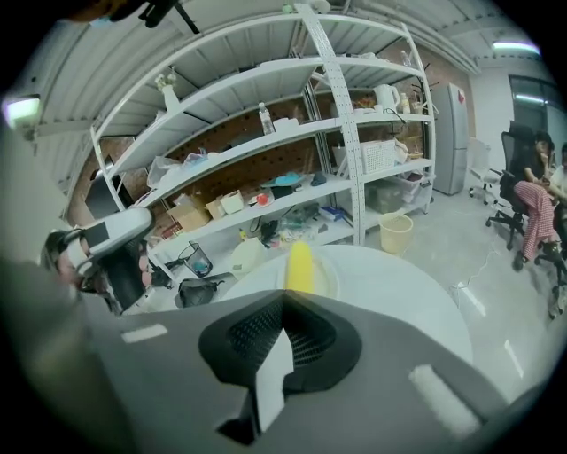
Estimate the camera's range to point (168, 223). About 156.5 cm
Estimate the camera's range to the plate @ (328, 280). About 25.9 cm
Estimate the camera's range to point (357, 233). About 109.4 cm
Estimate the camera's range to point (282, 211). About 153.7 cm
